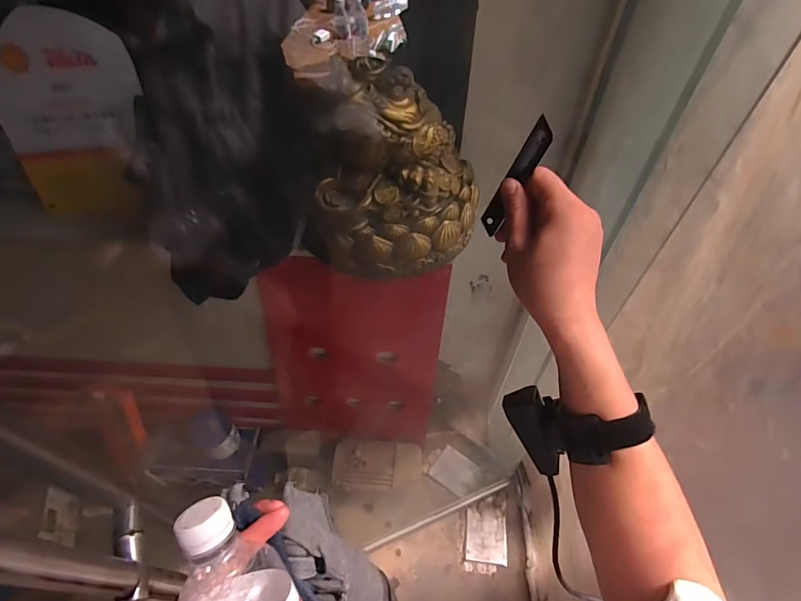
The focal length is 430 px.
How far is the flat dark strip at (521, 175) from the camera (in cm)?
35.2
